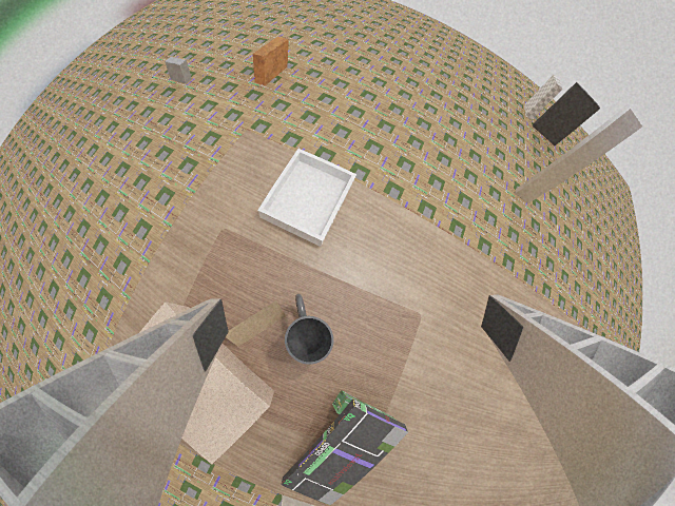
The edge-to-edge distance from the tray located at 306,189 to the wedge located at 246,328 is 126 millimeters.
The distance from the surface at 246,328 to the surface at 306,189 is 283 millimeters.
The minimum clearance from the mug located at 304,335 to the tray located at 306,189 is 103 millimeters.
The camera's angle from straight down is 18°.
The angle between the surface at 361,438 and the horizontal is 17°.
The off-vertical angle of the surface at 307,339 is 90°.
